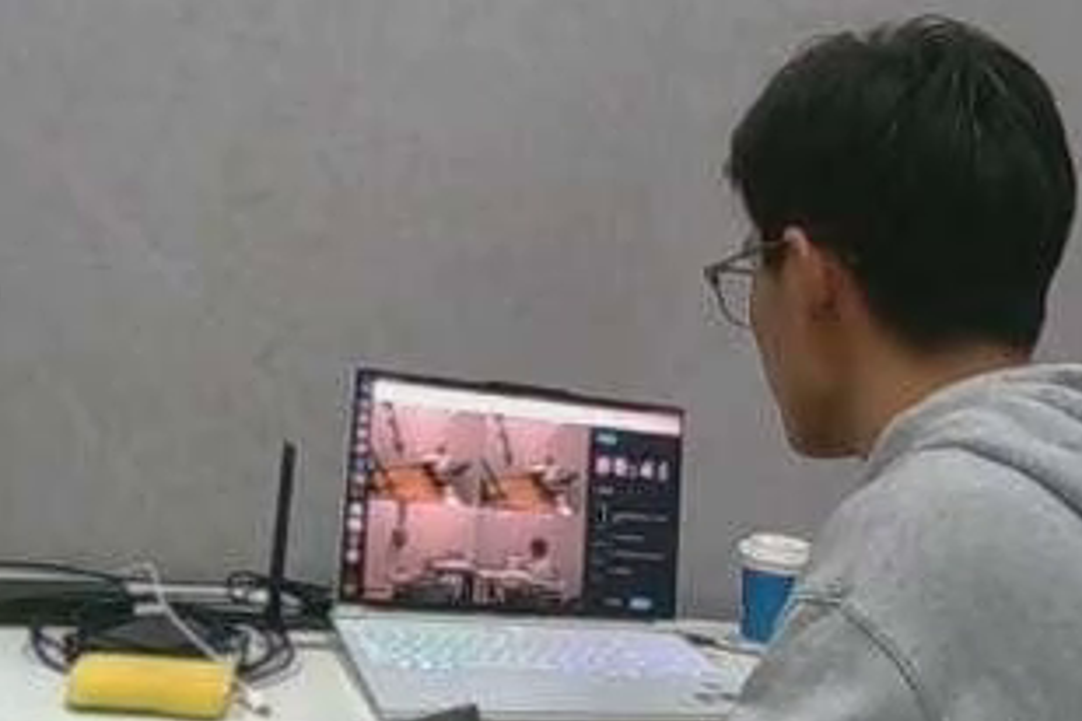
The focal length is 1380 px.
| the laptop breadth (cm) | 34.1 |
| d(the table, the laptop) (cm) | 48.3 |
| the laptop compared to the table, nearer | table |
